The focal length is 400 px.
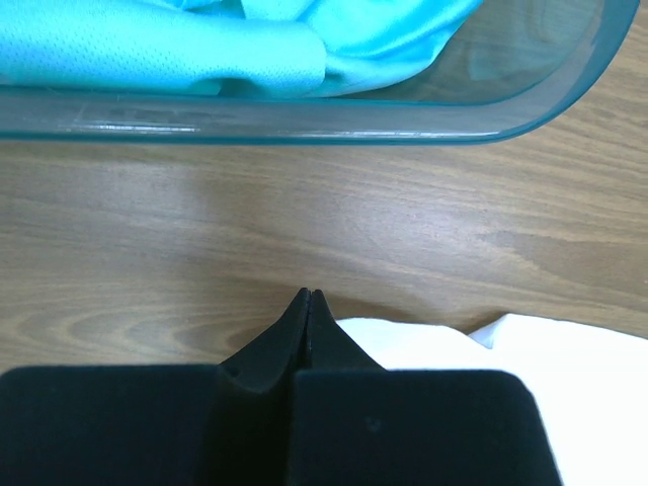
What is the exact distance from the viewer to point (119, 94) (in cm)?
11.3

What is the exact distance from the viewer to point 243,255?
210 millimetres

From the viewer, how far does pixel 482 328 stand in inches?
9.92

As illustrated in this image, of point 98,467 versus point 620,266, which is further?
point 620,266

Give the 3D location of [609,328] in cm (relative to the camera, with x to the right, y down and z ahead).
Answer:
(20.0, 5.7, 27.8)

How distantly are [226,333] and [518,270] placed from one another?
18.4 cm

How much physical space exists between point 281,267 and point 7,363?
14.0 centimetres

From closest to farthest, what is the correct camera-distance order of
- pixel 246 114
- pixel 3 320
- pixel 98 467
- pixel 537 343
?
pixel 98 467
pixel 246 114
pixel 3 320
pixel 537 343

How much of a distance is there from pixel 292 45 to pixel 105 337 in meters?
0.165

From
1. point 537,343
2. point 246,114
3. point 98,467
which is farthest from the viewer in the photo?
point 537,343

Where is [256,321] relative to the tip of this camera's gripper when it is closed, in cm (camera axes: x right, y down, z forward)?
(-3.2, 2.1, 6.7)

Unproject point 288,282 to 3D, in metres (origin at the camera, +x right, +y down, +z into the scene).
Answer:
(-0.021, 0.019, 0.217)

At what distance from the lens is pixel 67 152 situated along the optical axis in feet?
0.602

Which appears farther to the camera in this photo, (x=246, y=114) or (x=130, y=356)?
(x=130, y=356)

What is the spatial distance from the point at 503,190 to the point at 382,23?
12.0 centimetres

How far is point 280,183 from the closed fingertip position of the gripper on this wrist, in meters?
0.082

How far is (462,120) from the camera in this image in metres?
0.138

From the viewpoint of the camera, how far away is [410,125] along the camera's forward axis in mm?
133

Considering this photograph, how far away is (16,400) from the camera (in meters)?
0.032

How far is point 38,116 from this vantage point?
10.7cm

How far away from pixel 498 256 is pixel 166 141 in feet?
0.676

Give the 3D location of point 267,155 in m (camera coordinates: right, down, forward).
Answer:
(-0.030, -0.048, 0.205)

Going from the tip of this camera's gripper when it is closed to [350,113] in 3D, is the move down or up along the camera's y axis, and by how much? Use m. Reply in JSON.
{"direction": "up", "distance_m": 0.062}

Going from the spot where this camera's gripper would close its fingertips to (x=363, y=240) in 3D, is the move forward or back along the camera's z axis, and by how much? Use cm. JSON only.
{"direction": "forward", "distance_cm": 7.5}

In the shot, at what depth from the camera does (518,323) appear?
0.844 ft

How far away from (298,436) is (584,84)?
175 millimetres

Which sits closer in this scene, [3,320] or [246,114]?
[246,114]
